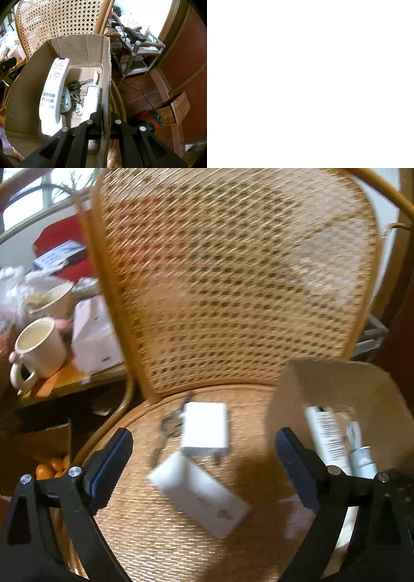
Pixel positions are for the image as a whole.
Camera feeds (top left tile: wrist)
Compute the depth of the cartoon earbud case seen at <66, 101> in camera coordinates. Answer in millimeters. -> Around 151 mm.
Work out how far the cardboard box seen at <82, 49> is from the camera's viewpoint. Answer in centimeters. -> Around 18 cm.
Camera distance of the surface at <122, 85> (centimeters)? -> Around 74 cm.
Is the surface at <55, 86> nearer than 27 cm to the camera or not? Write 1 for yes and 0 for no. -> 1
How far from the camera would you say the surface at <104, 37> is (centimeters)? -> Around 15 cm.
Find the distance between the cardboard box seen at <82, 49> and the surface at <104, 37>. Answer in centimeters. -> Around 6 cm.
